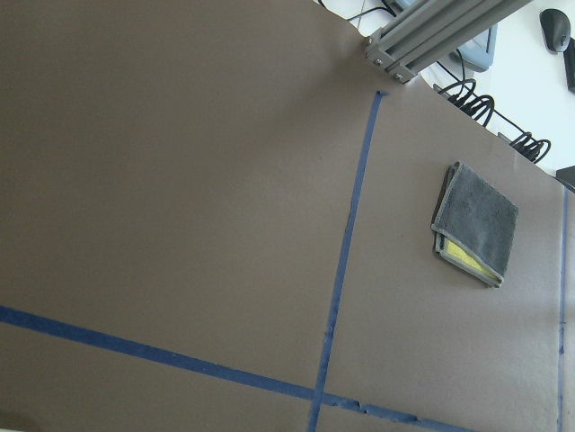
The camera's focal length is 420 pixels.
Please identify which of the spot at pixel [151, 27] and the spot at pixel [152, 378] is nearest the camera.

The spot at pixel [152, 378] is closer.

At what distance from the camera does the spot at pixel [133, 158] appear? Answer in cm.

Its depth is about 34.0 cm.

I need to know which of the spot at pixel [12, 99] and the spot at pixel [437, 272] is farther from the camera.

The spot at pixel [437, 272] sits farther back.

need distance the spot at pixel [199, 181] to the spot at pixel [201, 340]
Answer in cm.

Estimated: 13.4 cm.

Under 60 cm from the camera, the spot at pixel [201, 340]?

yes

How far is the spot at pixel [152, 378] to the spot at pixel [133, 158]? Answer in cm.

Roughly 17.3 cm.

